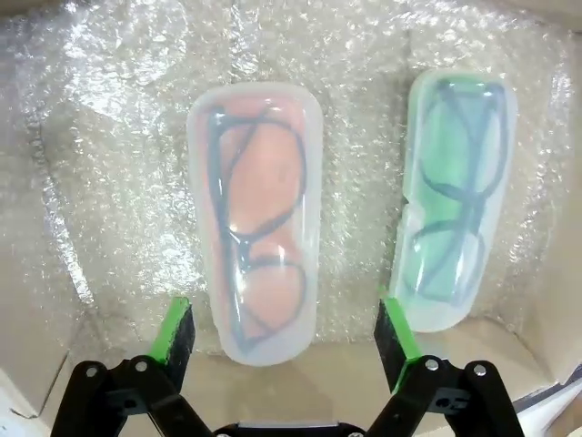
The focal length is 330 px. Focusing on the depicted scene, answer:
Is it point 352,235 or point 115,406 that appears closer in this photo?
point 115,406

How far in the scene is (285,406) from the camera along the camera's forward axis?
0.624ft

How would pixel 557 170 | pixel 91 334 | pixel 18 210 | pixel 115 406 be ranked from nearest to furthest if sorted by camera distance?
1. pixel 115 406
2. pixel 18 210
3. pixel 557 170
4. pixel 91 334

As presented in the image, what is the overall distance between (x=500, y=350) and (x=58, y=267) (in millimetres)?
323

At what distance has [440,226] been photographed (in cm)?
17.1

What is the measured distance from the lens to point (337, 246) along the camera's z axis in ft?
0.65

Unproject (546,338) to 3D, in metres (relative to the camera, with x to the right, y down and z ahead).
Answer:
(0.199, 0.089, 0.191)

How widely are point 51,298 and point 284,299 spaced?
0.15 m

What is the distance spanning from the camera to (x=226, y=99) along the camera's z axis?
148 mm

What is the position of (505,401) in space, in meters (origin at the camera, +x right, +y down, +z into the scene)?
(0.063, 0.052, 0.072)

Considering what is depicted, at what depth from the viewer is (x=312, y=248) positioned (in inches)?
7.73

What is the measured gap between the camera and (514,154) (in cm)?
17.8

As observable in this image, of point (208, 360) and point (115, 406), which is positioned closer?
point (115, 406)

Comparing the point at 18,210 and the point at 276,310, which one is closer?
the point at 18,210

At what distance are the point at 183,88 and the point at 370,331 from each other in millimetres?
205

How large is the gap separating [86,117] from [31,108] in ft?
0.12

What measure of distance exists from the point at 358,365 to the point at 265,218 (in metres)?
0.13

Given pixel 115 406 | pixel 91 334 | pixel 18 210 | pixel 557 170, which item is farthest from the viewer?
pixel 91 334

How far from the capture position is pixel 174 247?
7.38 inches

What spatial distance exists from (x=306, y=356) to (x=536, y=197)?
205 mm

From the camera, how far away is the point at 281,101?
0.506 ft

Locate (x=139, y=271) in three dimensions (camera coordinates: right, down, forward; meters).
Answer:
(-0.097, 0.030, 0.192)

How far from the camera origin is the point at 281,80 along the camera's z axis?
0.499ft
